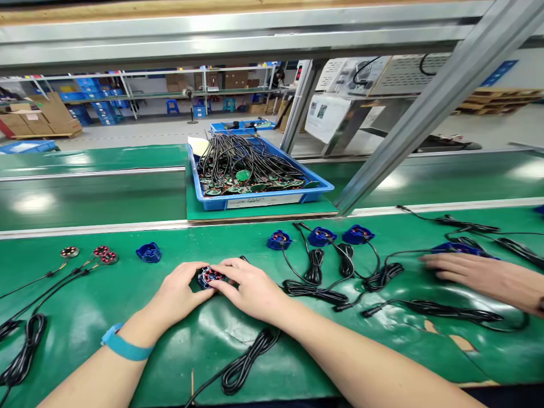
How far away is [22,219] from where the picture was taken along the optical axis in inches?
27.72

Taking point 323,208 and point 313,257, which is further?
point 323,208

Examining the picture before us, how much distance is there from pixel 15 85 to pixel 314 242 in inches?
400.70

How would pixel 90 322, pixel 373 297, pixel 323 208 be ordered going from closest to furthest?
1. pixel 90 322
2. pixel 373 297
3. pixel 323 208

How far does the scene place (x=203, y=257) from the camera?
40.8 centimetres

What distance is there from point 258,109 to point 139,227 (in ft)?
17.955

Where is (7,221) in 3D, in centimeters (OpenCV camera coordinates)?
(-183.0, 17.0, 69.9)

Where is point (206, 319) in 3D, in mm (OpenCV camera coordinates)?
(-117, 283, 307)

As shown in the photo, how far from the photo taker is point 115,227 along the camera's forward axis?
0.413m

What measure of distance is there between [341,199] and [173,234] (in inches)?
19.53

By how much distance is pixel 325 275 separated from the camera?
448 millimetres

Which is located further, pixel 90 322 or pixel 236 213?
pixel 236 213

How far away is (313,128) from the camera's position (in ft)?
3.476

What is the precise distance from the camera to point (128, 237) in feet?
1.308

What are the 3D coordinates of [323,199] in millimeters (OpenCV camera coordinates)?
(141, -20, 630)

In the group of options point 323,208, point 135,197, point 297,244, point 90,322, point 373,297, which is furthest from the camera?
point 135,197

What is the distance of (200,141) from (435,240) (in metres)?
0.888

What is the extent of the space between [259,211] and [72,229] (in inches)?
22.64

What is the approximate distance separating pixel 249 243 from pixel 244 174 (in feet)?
0.909

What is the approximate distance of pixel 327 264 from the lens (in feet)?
1.565

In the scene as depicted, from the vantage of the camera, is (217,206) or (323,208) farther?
(323,208)

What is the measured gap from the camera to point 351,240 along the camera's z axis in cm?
55.6

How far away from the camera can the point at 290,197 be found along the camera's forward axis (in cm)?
55.0
